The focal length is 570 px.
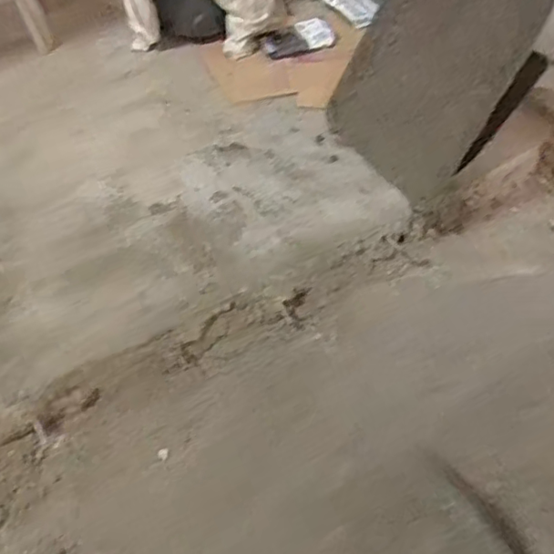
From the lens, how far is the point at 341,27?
114.9cm

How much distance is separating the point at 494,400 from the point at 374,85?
0.500 meters

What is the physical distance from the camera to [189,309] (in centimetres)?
72.9

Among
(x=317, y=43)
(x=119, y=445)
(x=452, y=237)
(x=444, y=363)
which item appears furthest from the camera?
(x=317, y=43)

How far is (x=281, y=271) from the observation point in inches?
30.30

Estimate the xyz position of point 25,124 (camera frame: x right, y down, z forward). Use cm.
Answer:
(-43.4, -26.4, 97.8)

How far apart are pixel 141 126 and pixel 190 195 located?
0.659 feet

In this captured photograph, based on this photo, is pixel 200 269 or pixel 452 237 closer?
pixel 200 269

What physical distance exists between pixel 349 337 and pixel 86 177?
0.472 m

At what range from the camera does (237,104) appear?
1.002m

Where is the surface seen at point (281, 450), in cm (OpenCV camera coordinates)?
(0.5, 20.5, 67.0)

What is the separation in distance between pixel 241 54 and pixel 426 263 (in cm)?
55.6

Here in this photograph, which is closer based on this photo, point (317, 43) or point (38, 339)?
point (38, 339)

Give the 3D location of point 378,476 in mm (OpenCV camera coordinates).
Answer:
(116, 228, 649)

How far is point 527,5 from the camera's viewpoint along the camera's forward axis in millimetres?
682

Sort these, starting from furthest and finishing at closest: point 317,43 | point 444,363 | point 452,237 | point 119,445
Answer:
point 317,43 > point 452,237 > point 444,363 > point 119,445

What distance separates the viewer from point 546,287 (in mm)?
820

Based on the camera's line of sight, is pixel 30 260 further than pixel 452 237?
No

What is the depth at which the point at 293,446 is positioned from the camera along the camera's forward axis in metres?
0.673

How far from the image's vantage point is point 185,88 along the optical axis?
1027 mm

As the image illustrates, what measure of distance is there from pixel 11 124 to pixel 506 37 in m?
0.794

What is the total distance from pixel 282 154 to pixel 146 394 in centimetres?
44.9

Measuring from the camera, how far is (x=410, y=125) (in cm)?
83.3
